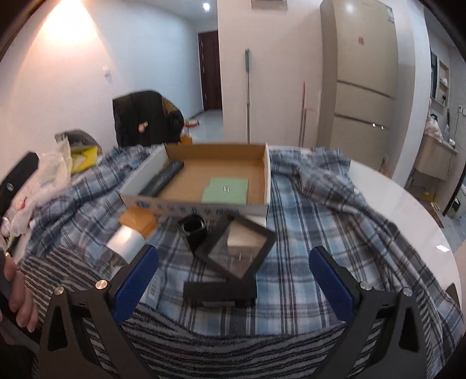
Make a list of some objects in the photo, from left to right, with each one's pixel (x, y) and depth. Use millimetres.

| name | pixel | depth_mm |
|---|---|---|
| black jacket | [146, 118] | 1305 |
| cardboard box | [182, 197] | 303 |
| black square frame | [203, 252] | 197 |
| green square box | [219, 190] | 306 |
| plaid cloth | [314, 202] | 280 |

